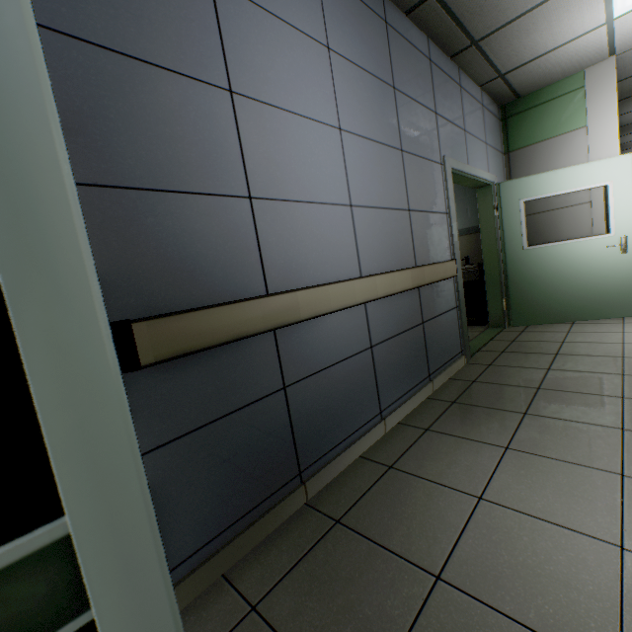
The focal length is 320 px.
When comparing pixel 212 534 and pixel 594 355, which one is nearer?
pixel 212 534

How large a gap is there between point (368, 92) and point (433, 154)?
1.07 m

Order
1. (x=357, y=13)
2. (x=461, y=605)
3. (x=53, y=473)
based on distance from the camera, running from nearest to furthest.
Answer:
(x=53, y=473)
(x=461, y=605)
(x=357, y=13)

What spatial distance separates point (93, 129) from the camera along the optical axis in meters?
1.09

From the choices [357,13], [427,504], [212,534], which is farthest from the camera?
[357,13]

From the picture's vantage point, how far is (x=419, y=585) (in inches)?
46.5

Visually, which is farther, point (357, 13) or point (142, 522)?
point (357, 13)

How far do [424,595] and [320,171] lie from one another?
2069 mm

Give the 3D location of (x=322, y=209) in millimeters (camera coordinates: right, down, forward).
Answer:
(39, -643, 1914)

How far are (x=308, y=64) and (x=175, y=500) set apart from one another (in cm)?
235

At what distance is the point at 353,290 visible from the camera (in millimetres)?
2006

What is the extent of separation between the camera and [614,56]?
393 cm

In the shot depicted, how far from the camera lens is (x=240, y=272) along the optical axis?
1.49 metres

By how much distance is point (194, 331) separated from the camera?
126cm

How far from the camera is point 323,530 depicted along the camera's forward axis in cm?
151

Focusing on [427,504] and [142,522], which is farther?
[427,504]

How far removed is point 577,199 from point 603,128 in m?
0.87

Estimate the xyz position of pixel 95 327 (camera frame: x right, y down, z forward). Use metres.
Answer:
(-0.26, 0.01, 0.37)

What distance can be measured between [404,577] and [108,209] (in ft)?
5.76

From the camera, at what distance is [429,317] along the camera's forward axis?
290 cm

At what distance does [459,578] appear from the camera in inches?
46.6

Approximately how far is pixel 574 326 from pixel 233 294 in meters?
4.71

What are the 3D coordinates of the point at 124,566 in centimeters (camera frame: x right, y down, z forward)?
(-23, 30, 38)
